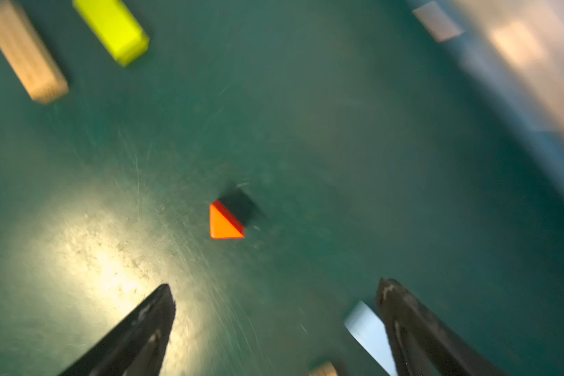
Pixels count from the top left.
Which side of the tan block at <20, 43> would I tap, left or right as seen in the image, to move it farther from the lime green block at <107, 15>? -> right
After a left-right mirror of this image, would the tan block at <20, 43> sit in the right or left half? -> right
Which vertical edge of the frame is not the closest one to the lime green block at <107, 15>, left or right? -> right
